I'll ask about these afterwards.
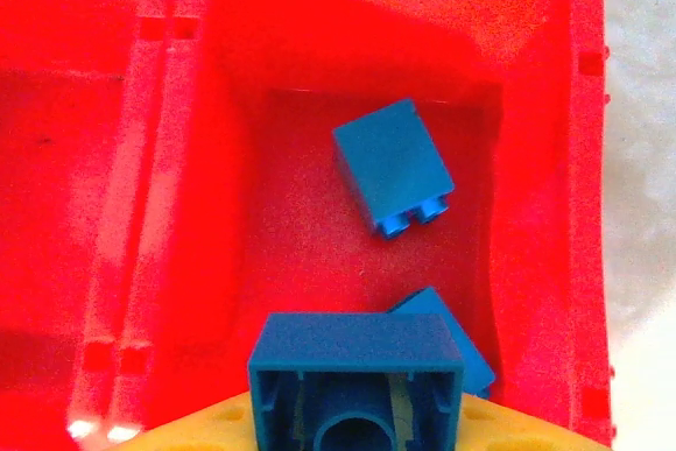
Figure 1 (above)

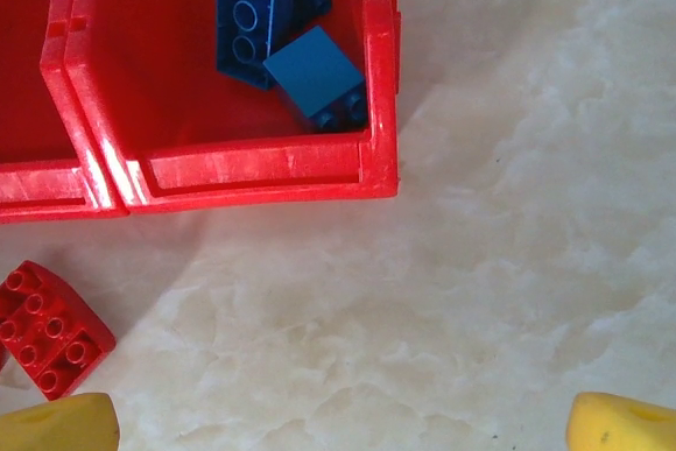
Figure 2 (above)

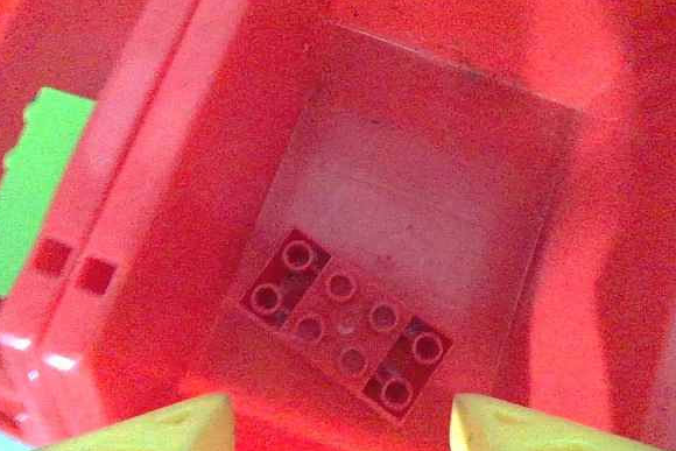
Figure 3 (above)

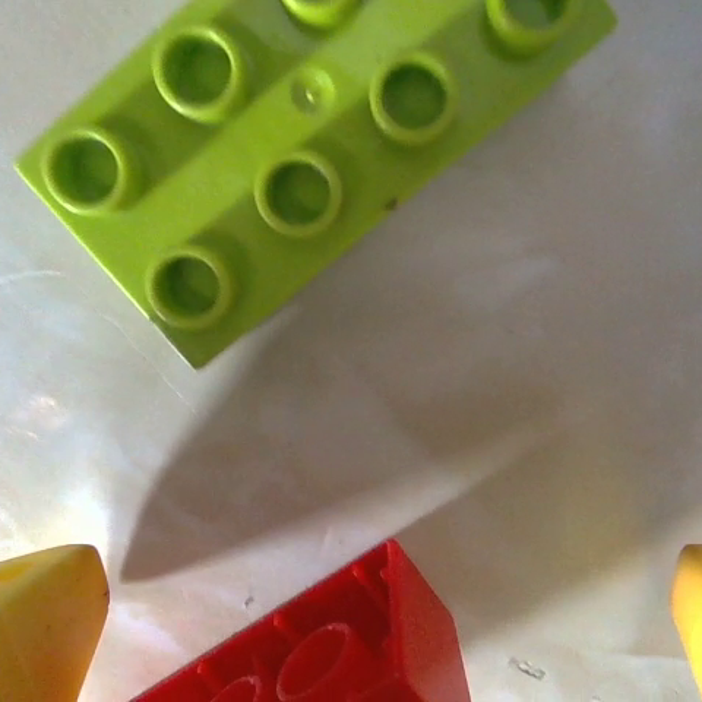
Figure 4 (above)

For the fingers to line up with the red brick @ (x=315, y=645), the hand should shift 1 centimetre to the left.
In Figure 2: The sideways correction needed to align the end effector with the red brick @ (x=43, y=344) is 13 centimetres to the left.
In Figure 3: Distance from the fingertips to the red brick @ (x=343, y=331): 5 centimetres.
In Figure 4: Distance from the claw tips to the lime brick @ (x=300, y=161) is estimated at 7 centimetres.
